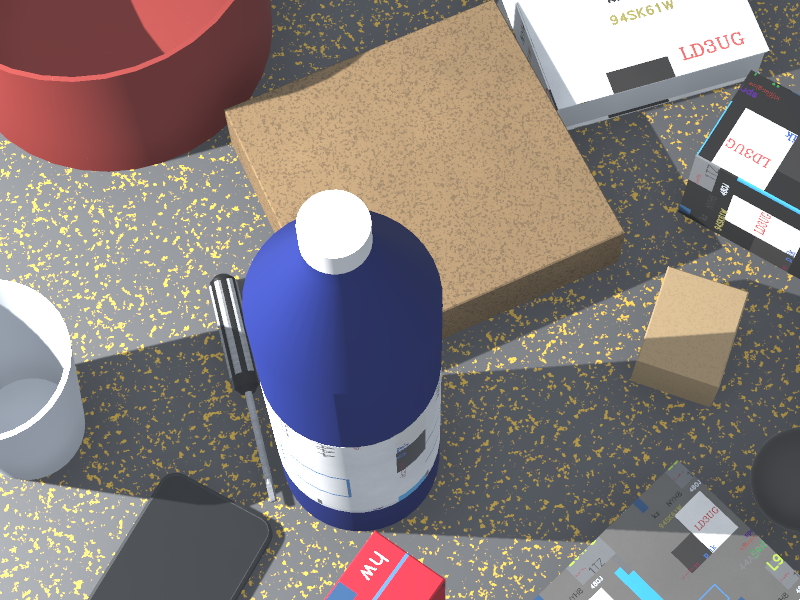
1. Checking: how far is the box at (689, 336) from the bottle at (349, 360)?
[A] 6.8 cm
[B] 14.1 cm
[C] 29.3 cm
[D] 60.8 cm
[C] 29.3 cm
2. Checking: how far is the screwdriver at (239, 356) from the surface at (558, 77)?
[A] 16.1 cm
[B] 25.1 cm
[B] 25.1 cm
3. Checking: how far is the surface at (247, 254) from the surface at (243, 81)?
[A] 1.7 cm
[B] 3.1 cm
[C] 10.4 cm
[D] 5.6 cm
[C] 10.4 cm
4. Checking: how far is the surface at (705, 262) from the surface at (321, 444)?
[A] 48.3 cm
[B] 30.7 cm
[B] 30.7 cm
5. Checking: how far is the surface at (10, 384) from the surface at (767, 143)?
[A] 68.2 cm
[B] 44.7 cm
[B] 44.7 cm
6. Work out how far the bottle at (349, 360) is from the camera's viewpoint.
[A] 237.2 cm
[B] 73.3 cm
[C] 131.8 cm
[B] 73.3 cm
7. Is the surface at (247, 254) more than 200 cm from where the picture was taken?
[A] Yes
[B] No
[B] No
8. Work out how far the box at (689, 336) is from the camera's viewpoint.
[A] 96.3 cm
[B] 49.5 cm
[A] 96.3 cm
